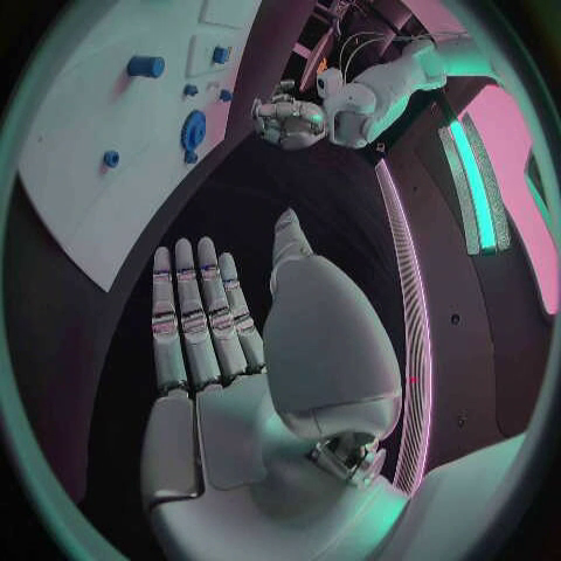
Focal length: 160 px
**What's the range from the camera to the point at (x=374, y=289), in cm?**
That's 118.3 cm.

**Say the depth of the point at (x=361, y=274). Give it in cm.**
The camera is 115.6 cm from the point at (x=361, y=274).

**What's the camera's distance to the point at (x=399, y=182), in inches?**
It's roughly 71.6 in from the lens.

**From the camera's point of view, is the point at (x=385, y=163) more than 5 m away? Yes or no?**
No.

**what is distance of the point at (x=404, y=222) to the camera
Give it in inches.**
Looks like 64.1 in.

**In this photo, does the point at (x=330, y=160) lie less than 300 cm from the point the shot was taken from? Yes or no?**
Yes.

